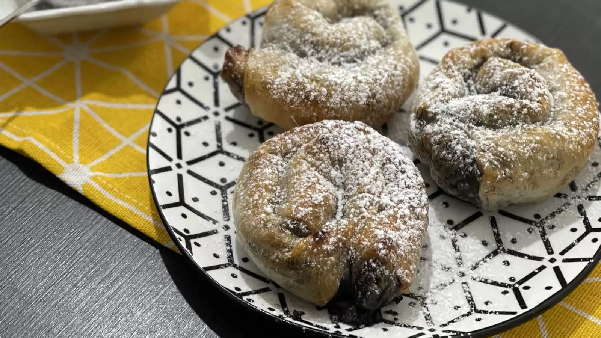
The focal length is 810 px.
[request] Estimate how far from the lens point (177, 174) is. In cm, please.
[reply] 40.9
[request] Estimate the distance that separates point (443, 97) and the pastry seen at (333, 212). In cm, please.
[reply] 8.6
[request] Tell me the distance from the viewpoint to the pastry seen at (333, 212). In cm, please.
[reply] 36.7
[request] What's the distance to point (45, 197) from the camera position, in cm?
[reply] 41.3
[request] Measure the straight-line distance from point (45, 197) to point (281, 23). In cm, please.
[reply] 15.3
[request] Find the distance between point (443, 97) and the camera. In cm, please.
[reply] 40.2
